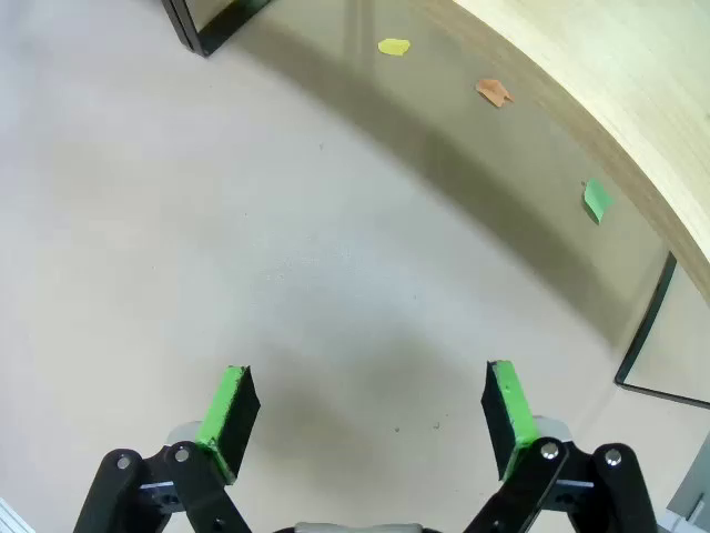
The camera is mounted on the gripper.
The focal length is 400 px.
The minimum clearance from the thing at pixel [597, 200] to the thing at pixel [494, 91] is 8.4 cm.
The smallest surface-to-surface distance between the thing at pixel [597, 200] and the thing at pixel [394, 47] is 16.7 cm.
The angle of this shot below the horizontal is 83 deg.
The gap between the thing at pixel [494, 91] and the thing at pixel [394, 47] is 5.5 cm.
